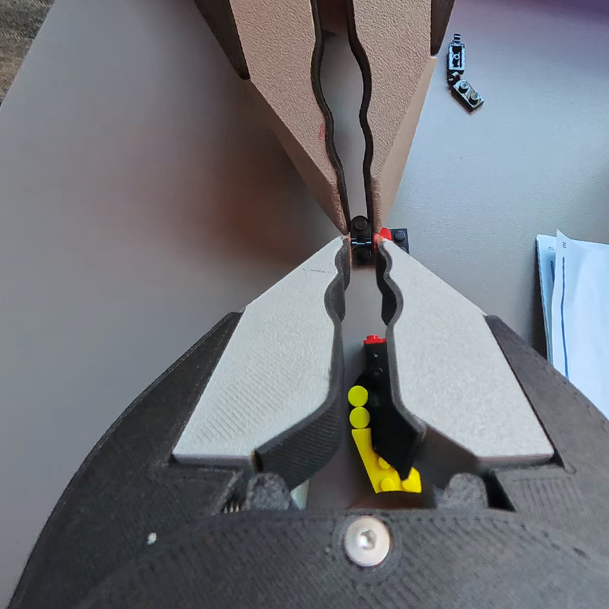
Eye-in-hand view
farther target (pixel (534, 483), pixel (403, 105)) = pixel (403, 105)
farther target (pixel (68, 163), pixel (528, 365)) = pixel (68, 163)
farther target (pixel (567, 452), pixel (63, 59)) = pixel (63, 59)
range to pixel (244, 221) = 18.5 cm
